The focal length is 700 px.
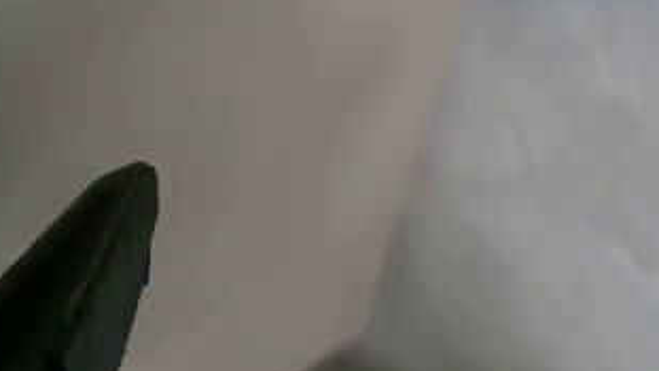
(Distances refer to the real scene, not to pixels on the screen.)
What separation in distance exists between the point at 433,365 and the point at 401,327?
5.1cm

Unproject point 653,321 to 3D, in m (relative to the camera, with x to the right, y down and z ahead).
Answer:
(0.318, 0.133, 0.656)

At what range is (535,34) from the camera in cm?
70.7

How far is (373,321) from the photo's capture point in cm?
71.9

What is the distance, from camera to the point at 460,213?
70.8 cm

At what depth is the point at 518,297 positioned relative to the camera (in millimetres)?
687

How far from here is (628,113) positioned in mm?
679

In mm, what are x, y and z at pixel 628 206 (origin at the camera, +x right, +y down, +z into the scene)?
(297, 21, 671)

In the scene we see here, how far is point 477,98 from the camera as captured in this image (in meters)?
0.71

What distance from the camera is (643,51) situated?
68.0cm

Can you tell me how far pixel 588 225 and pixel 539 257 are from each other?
0.190ft

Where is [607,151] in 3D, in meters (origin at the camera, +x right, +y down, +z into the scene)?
(0.279, -0.034, 0.680)

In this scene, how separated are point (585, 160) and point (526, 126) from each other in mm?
69

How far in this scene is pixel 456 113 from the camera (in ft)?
2.36

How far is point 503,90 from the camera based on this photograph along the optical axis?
2.328 ft
